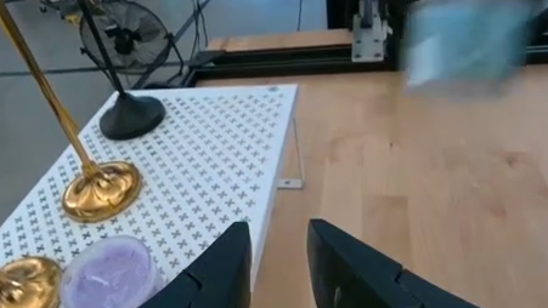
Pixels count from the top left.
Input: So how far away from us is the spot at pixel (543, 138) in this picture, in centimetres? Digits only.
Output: 50.5
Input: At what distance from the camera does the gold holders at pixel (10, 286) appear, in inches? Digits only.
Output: 9.1
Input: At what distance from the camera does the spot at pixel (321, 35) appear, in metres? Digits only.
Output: 0.795
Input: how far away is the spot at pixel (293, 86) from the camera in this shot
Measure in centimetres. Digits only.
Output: 40.8
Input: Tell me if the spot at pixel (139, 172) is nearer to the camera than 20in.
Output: Yes
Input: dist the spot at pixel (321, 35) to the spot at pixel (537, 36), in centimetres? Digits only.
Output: 35.0
